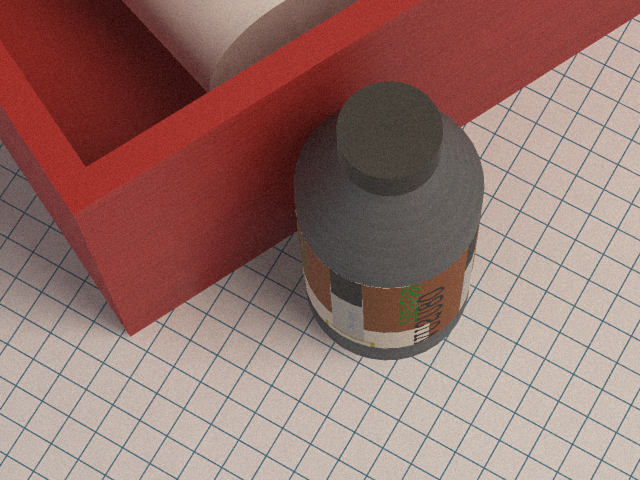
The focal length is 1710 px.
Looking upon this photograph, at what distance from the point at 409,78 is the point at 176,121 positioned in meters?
0.093

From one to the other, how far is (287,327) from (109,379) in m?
0.065

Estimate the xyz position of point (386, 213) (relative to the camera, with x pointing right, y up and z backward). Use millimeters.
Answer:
(19, 8, -495)

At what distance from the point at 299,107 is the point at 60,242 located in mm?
134

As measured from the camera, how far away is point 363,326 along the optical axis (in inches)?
22.16

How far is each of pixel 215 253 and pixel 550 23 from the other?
140mm

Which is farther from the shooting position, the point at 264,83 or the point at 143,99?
the point at 143,99

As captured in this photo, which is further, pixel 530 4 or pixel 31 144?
pixel 530 4

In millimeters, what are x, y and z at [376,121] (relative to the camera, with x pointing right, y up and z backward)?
(16, 33, -482)

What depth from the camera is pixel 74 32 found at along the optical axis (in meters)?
0.641

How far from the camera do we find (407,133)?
1.577ft

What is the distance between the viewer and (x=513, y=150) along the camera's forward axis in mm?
622

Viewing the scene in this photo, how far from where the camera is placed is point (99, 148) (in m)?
0.624

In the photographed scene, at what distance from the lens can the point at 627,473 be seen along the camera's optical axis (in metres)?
0.580

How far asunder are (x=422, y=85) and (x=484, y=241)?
0.233 ft

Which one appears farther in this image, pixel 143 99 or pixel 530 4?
pixel 143 99

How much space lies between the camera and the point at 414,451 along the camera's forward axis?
1.919 feet

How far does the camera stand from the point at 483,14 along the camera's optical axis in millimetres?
548

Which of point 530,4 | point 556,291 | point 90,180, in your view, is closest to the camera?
point 90,180

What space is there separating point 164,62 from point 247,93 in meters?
0.141

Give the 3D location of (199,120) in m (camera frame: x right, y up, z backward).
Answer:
(-0.035, 0.035, -0.498)

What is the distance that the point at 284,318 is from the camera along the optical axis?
0.603 metres

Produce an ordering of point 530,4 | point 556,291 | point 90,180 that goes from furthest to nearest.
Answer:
point 556,291, point 530,4, point 90,180
